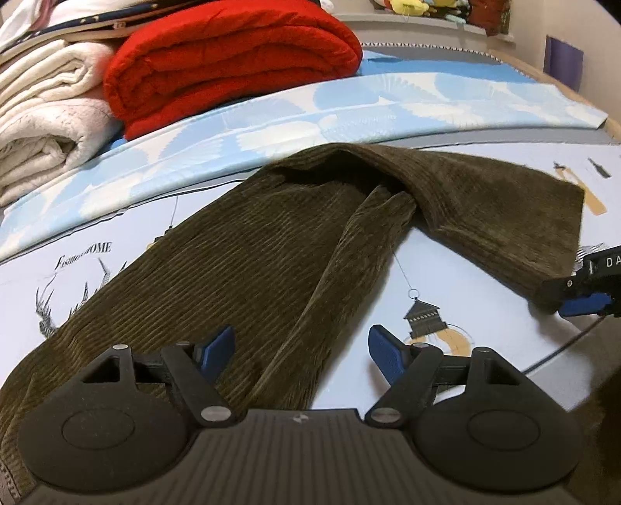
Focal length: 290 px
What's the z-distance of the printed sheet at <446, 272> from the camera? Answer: About 245 mm
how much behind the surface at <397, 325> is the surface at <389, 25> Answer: About 593 mm
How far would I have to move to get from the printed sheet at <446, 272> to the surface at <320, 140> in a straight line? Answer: About 265 mm
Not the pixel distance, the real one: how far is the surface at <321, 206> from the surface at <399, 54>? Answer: About 840 mm
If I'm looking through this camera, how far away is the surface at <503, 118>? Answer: About 424 mm
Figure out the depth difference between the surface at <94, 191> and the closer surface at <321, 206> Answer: About 119 mm
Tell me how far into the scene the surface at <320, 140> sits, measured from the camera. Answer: About 400 mm
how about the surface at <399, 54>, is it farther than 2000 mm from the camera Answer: No
